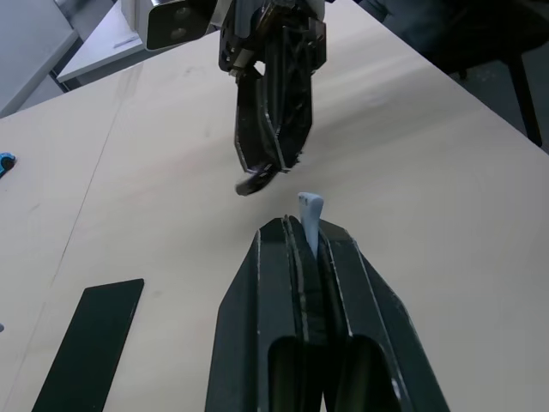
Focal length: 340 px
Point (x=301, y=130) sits 6.4 inches from the camera.
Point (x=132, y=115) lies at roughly 19.3 inches from the camera.
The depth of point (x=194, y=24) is 7.3 inches.
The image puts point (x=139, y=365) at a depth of 8.3 inches.
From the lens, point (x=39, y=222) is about 14.4 inches away.
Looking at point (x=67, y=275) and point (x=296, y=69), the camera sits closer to point (x=296, y=69).
